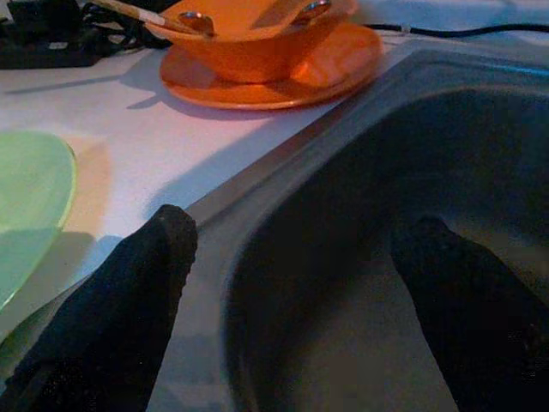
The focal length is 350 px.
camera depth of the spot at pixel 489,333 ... 6.5 centimetres.
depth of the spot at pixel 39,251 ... 15.8 centimetres.
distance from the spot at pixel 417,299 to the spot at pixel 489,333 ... 2.4 centimetres.
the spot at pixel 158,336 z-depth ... 7.3 centimetres.
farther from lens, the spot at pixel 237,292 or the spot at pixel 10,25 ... The spot at pixel 10,25.
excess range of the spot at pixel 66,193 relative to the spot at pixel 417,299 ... 10.3 centimetres.
